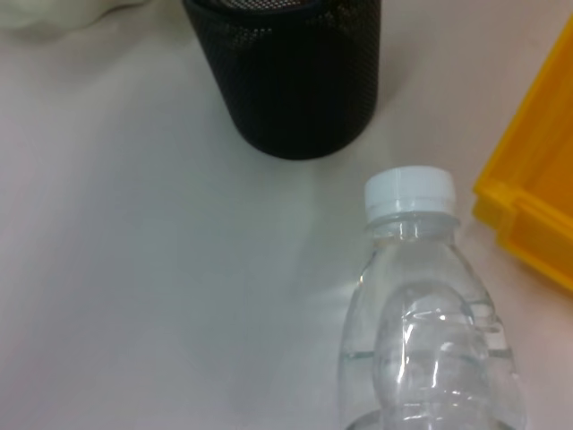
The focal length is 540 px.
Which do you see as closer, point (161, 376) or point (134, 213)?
point (161, 376)

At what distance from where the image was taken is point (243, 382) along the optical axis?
0.237 metres

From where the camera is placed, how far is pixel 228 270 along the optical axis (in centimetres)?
25.7

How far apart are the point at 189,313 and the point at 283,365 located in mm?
50

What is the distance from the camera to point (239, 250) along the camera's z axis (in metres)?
0.260

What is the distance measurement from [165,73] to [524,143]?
20.0cm

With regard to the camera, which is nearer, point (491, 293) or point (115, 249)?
point (491, 293)

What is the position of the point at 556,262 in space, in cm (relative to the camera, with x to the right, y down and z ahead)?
(10.0, 1.7, 20.9)

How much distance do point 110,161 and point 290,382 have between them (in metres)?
0.148

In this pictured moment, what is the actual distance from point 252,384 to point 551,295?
0.134 metres

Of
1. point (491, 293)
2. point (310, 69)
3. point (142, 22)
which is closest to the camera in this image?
point (310, 69)

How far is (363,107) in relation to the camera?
260 millimetres

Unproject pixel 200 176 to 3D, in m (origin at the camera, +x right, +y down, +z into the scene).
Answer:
(-0.047, -0.021, 0.278)

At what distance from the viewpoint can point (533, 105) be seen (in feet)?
0.564

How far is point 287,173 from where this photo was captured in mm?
273

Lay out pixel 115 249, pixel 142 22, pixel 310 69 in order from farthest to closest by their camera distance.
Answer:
pixel 142 22
pixel 115 249
pixel 310 69

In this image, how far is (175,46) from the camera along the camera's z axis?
1.021 ft

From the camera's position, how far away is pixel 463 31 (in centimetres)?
29.1

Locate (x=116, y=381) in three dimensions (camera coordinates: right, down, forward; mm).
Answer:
(-78, 73, 244)

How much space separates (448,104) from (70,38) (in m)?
0.221

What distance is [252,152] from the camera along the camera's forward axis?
27.9cm

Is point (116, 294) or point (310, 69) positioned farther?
point (116, 294)

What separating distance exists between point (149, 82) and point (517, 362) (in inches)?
9.13
